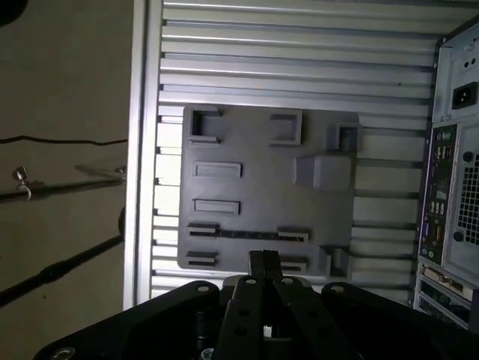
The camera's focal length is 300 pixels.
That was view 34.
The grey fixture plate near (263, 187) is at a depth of 14 inches.
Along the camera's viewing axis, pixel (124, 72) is 45 inches out.
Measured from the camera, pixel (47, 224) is 46 inches away.
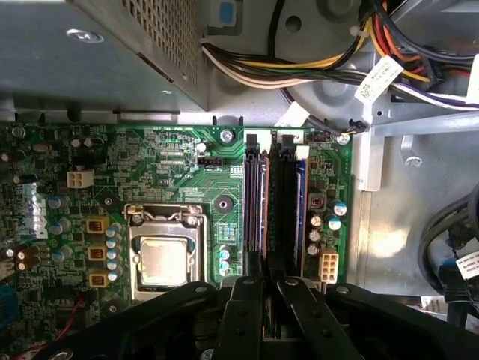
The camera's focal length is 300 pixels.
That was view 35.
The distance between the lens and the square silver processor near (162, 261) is 8 inches.
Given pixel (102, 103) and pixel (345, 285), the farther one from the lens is pixel (102, 103).
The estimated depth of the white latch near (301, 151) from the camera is 6 inches.
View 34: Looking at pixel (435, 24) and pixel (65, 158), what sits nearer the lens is pixel (435, 24).
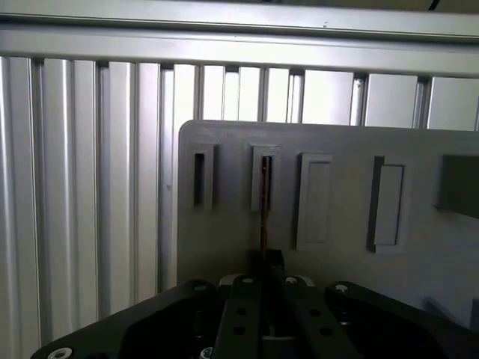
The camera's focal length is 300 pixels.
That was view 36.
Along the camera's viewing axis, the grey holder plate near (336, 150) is 7 inches out.
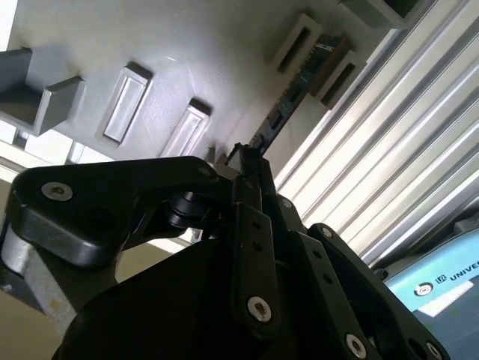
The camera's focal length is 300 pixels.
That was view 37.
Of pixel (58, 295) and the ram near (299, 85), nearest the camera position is pixel (58, 295).
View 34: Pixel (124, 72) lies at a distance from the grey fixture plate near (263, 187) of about 39 inches.
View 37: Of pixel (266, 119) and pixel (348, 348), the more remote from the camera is pixel (266, 119).
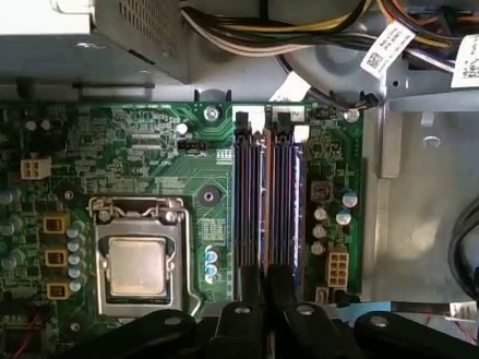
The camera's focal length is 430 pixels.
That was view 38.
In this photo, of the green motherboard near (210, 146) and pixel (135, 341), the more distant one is the green motherboard near (210, 146).
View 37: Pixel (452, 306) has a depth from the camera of 12 inches.
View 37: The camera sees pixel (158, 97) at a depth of 8 inches.
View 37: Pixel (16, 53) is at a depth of 7 inches.
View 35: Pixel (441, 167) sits 8 inches from the camera.
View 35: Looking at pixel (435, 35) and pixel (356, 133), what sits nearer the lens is pixel (435, 35).
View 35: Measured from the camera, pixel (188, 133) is 7 inches away.
